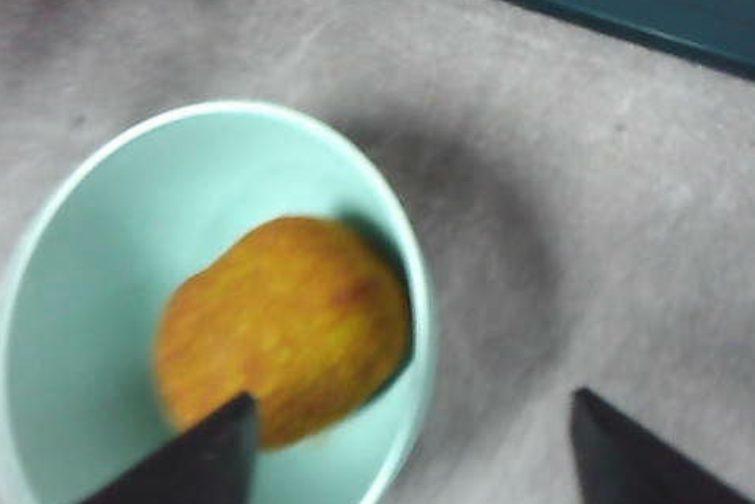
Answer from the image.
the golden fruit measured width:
70 millimeters
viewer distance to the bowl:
195 millimeters
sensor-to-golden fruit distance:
176 millimeters
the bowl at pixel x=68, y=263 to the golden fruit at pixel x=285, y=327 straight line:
66 millimeters
